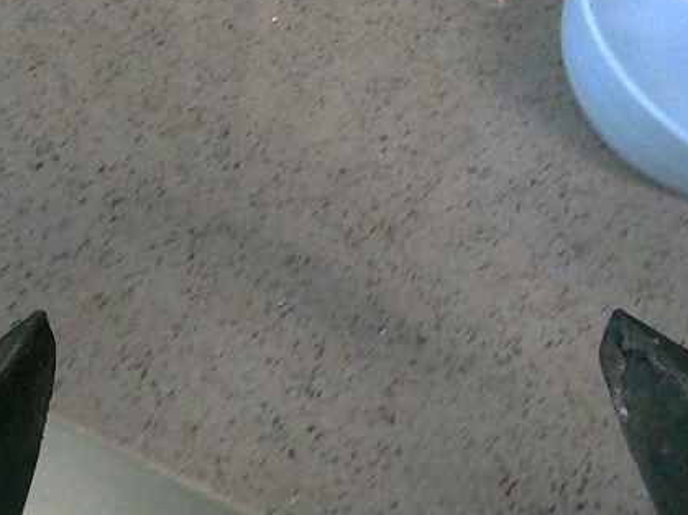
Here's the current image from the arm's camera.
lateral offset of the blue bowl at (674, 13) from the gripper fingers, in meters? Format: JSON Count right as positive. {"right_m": 0.163}
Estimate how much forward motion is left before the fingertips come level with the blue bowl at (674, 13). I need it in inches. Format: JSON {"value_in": 7.6}
